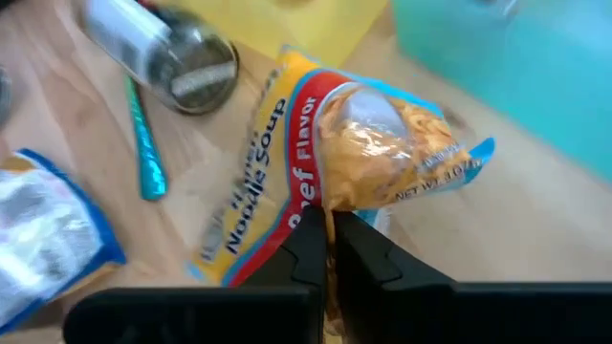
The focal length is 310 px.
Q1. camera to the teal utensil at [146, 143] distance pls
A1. 219 millimeters.

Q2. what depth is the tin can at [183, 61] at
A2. It's about 174 millimeters away.

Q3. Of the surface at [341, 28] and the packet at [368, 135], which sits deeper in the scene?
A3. The more distant is the surface at [341, 28].

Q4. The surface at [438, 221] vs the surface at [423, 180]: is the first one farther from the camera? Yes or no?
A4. Yes.

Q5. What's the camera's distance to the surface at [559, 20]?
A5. Roughly 185 millimeters from the viewpoint.

